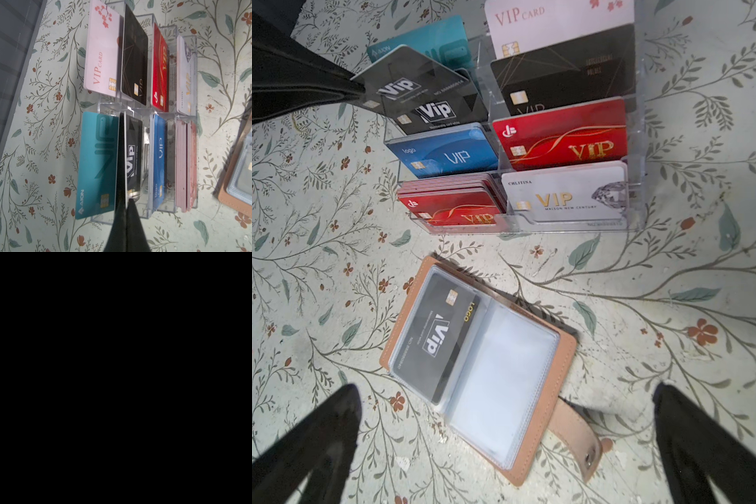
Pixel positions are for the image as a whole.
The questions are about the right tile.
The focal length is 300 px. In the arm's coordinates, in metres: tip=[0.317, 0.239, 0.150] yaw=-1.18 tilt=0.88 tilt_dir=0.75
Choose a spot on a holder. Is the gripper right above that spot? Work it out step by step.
Holder: at (564, 349)
Where the gripper would land: (581, 368)
Error right in the picture ≈ -0.009 m
Error up in the picture ≈ 0.011 m
Picture right, in the arm's axes = (cos(yaw), sin(yaw)) = (cos(-1.18), sin(-1.18)) = (0.381, -0.925)
Picture up, in the arm's axes = (-sin(yaw), cos(yaw)) = (0.925, 0.381)
Move = error right * picture right + error up * picture up = -0.009 * (0.381, -0.925) + 0.011 * (0.925, 0.381) = (0.007, 0.013) m
New position = tip + move = (0.317, 0.239) + (0.007, 0.013) = (0.324, 0.252) m
Length of the move = sqrt(0.007^2 + 0.013^2) = 0.015 m
Lined up (within 0.02 m)? 0.015 < 0.02, so yes
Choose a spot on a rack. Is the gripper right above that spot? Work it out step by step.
Rack: at (635, 193)
Where the gripper would land: (581, 368)
Error right in the picture ≈ 0.053 m
Error up in the picture ≈ 0.116 m
Picture right, in the arm's axes = (cos(yaw), sin(yaw)) = (cos(-1.18), sin(-1.18)) = (0.381, -0.925)
Picture up, in the arm's axes = (-sin(yaw), cos(yaw)) = (0.925, 0.381)
Move = error right * picture right + error up * picture up = 0.053 * (0.381, -0.925) + 0.116 * (0.925, 0.381) = (0.127, -0.005) m
New position = tip + move = (0.317, 0.239) + (0.127, -0.005) = (0.444, 0.234) m
Length of the move = sqrt(0.127^2 + (-0.005)^2) = 0.127 m
Lined up (within 0.02 m)? 0.127 >= 0.02, so no
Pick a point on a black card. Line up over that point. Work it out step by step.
Black card: at (416, 75)
Where the gripper would land: (581, 368)
Error right in the picture ≈ -0.071 m
Error up in the picture ≈ 0.171 m
Picture right, in the arm's axes = (cos(yaw), sin(yaw)) = (cos(-1.18), sin(-1.18)) = (0.381, -0.925)
Picture up, in the arm's axes = (-sin(yaw), cos(yaw)) = (0.925, 0.381)
Move = error right * picture right + error up * picture up = -0.071 * (0.381, -0.925) + 0.171 * (0.925, 0.381) = (0.131, 0.131) m
New position = tip + move = (0.317, 0.239) + (0.131, 0.131) = (0.448, 0.370) m
Length of the move = sqrt(0.131^2 + 0.131^2) = 0.185 m
Lined up to begin with (within 0.02 m)? 0.185 >= 0.02, so no
